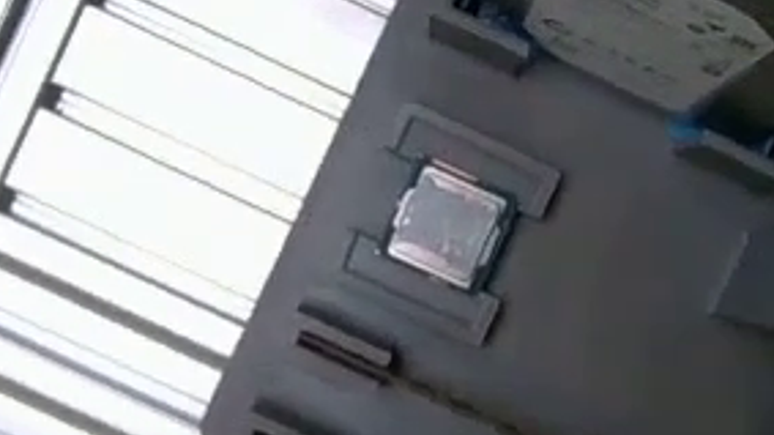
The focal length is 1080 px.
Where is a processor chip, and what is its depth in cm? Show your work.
Position in the image: (449, 222)
Edges: (397, 203), (495, 247)
Apparent size = sqrt((495 - 397)^2 + (247 - 203)^2) = 107 px
True size: about 3.5 cm
Depth = focal length * true size / apparent size = 1080 * 3.5 / 107 = 35.3 cm
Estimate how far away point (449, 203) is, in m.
0.36
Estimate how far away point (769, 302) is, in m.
0.32
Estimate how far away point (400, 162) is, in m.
0.36
